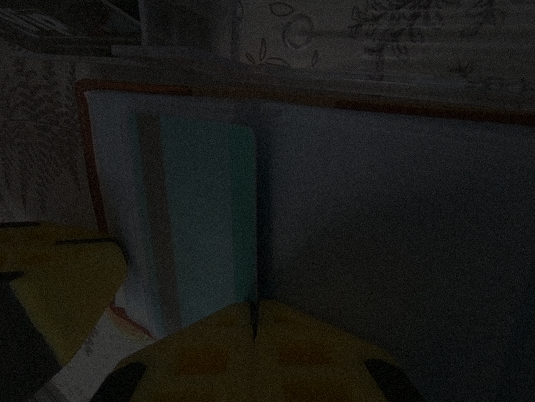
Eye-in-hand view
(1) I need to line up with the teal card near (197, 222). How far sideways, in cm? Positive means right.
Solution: -1.6
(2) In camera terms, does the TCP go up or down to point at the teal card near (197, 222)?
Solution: up
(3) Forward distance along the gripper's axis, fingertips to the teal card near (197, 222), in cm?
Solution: 1.6
